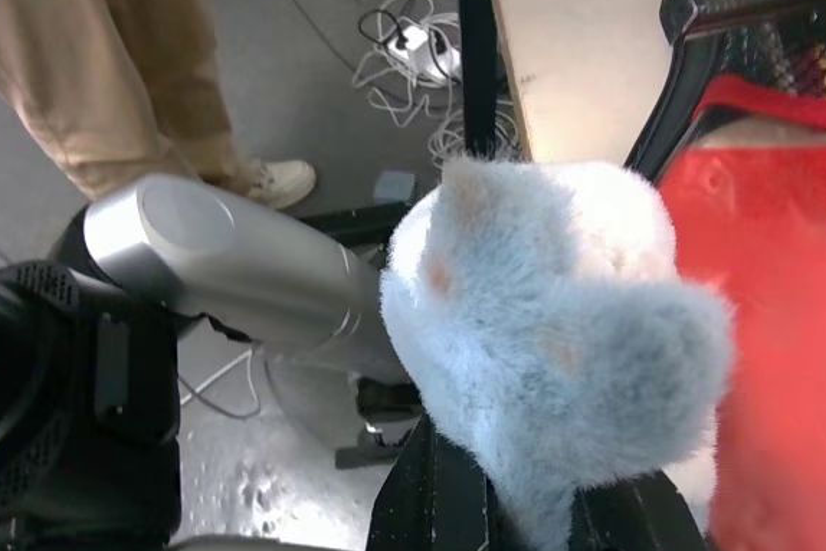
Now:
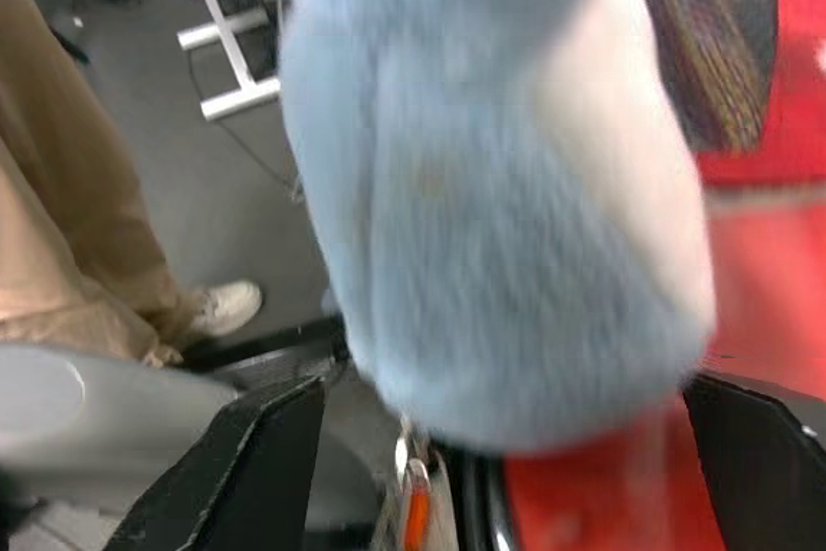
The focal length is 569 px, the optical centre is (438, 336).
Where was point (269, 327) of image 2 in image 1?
[323, 208]
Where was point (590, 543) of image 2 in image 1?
hidden
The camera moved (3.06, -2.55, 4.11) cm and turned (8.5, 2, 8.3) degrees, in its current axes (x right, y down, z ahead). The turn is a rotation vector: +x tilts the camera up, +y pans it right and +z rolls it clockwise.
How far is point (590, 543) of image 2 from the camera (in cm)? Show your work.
Same point in image 1: hidden, so can't triangulate
Depth ≈ 10.1 cm
